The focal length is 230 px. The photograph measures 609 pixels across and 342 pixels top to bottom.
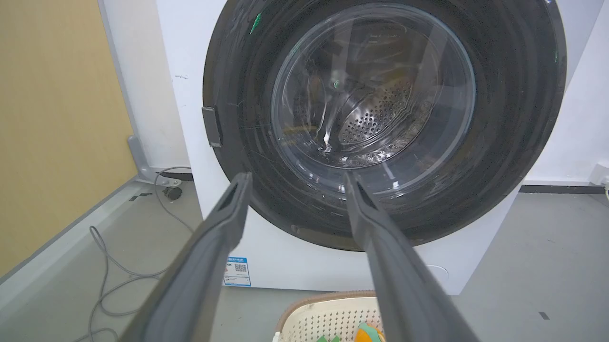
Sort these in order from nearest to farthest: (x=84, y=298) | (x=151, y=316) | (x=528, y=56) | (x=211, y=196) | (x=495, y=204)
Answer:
(x=151, y=316) < (x=528, y=56) < (x=495, y=204) < (x=211, y=196) < (x=84, y=298)

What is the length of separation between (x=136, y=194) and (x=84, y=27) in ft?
2.143

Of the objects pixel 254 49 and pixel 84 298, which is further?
pixel 84 298

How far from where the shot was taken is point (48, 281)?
0.635 metres

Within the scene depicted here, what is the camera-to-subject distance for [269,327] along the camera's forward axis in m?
0.534

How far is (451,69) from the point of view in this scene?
325 millimetres

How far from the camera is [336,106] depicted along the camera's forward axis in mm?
411

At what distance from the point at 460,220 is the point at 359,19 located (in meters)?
0.356

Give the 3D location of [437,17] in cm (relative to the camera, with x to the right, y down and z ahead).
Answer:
(16.8, -18.3, 27.4)

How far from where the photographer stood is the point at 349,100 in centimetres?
40.4

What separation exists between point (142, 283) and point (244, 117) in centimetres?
61.5

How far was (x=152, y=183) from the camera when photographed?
3.326ft

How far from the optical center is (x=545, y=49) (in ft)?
0.836

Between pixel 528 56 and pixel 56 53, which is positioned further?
pixel 56 53

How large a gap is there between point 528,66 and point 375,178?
269 mm

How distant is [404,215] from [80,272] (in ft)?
3.018

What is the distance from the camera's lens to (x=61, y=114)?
668 mm

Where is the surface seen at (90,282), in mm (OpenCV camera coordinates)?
(-607, 337, 638)

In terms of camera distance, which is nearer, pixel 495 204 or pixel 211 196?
pixel 495 204

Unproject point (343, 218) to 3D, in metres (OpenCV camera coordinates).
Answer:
(0.077, 0.096, 0.419)

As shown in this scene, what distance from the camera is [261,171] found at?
398 millimetres

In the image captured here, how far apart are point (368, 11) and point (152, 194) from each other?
3.586 ft

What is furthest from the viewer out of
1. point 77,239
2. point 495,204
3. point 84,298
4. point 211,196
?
point 77,239
